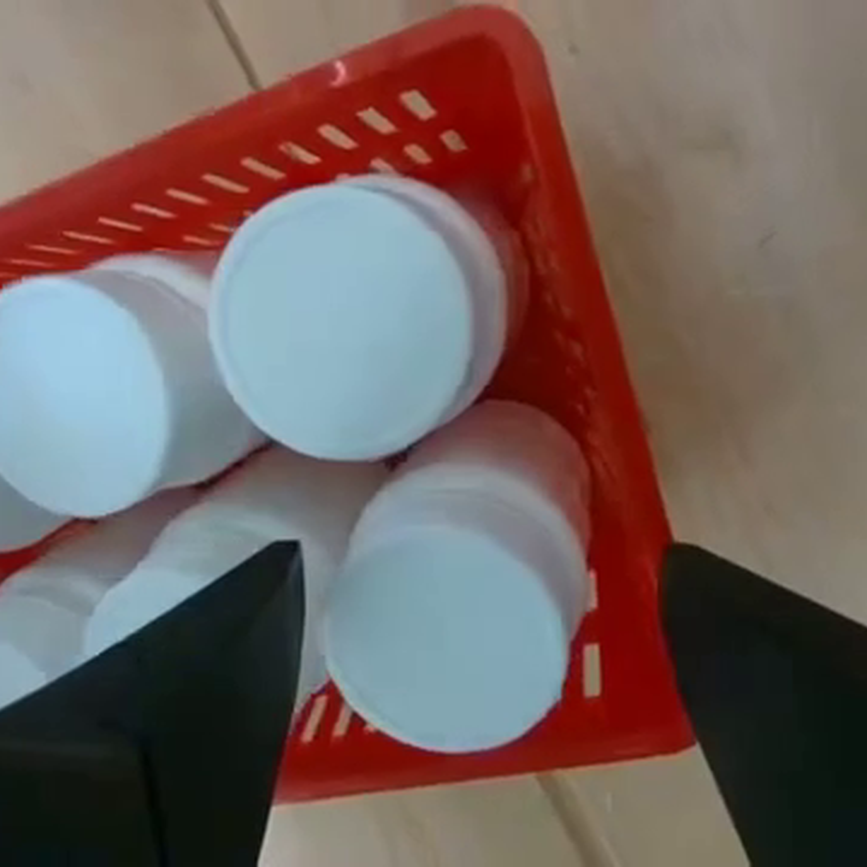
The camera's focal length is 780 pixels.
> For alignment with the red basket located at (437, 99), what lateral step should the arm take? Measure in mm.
7 mm to the left
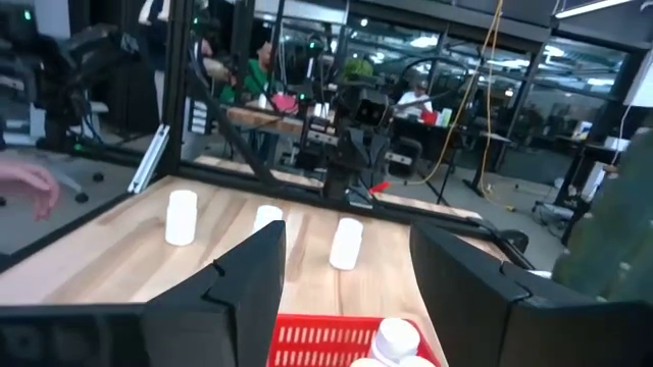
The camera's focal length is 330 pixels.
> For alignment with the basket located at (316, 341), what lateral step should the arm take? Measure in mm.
19 mm to the left
